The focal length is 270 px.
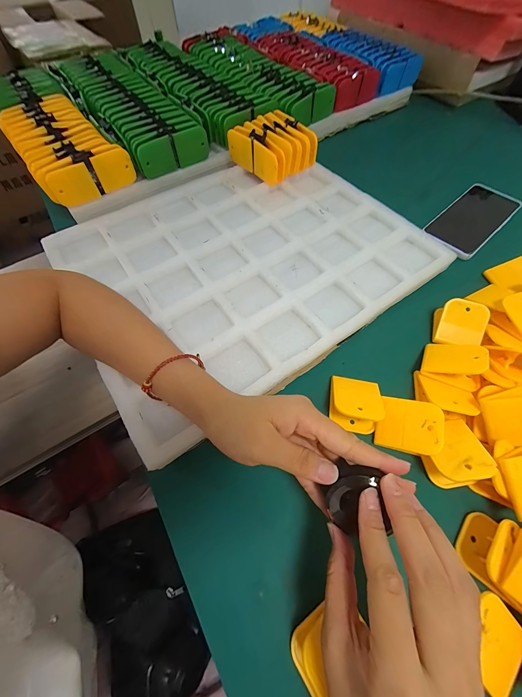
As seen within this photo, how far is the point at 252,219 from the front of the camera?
0.389m

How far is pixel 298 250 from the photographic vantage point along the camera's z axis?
365mm

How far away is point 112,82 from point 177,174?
23.4cm

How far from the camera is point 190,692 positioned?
279 millimetres

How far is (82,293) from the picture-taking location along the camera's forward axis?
0.244m

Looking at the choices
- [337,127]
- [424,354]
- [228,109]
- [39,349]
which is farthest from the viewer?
[337,127]

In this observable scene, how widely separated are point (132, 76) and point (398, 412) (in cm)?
69.9

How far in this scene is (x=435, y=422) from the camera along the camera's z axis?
0.788 feet

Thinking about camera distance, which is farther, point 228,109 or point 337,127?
point 337,127

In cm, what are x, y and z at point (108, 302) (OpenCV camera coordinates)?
(-14.3, -4.3, 25.1)

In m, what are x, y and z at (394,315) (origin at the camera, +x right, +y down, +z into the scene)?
(0.168, -0.042, 0.335)

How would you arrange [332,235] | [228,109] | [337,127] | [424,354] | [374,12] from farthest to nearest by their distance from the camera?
[374,12] > [337,127] > [228,109] > [332,235] > [424,354]

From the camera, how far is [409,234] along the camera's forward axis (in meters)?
0.366

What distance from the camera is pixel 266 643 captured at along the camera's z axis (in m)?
0.197

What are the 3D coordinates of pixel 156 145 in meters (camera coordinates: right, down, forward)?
(-0.155, -0.301, 0.395)

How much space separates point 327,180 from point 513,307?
308mm

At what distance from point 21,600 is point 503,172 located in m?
0.836

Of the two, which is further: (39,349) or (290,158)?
(290,158)

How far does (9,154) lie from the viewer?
3.764 feet

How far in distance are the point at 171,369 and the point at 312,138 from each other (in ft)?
1.356

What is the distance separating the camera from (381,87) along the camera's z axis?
1.805ft

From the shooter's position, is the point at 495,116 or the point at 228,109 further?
the point at 495,116

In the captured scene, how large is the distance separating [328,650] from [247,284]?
31.5 centimetres
